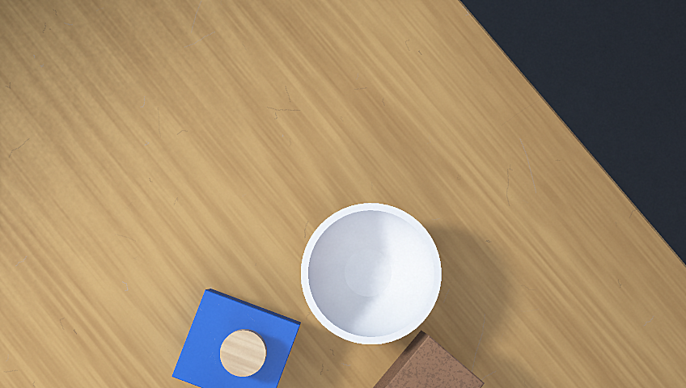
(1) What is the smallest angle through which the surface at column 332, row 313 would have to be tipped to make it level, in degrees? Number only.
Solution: 60
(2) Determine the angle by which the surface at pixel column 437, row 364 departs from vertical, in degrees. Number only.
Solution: 90
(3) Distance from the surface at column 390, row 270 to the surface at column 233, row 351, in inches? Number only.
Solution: 5
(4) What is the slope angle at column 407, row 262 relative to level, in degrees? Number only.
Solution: 47
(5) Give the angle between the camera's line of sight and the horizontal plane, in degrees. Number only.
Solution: 84
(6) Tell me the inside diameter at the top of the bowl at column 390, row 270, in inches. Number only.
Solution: 3
